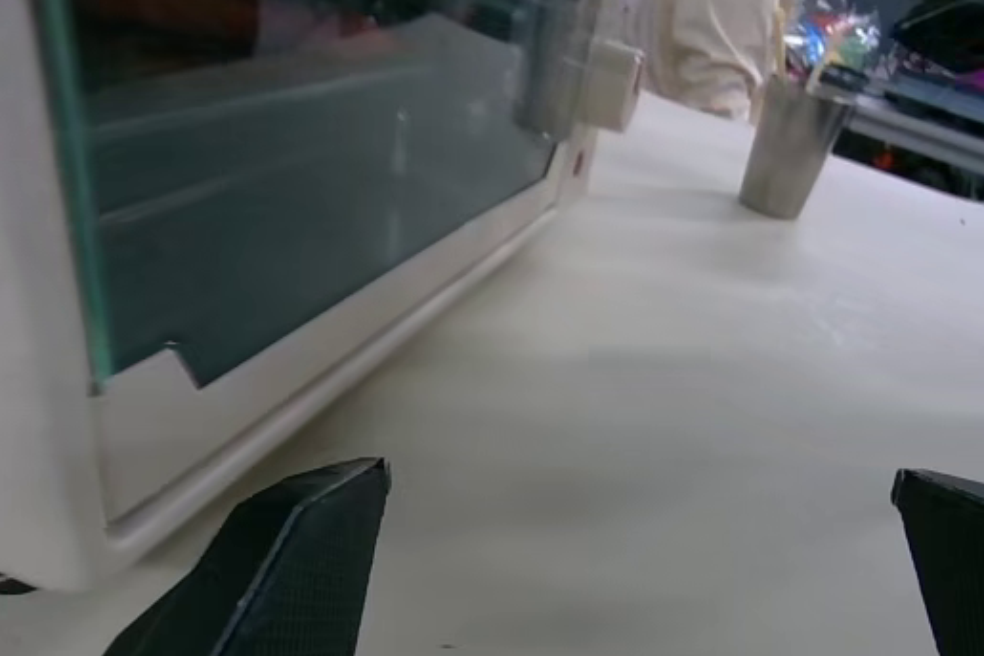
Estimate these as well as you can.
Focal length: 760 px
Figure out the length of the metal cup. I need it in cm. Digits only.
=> 7.9
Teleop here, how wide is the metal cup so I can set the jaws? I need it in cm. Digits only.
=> 4.6
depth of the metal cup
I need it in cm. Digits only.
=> 47.2
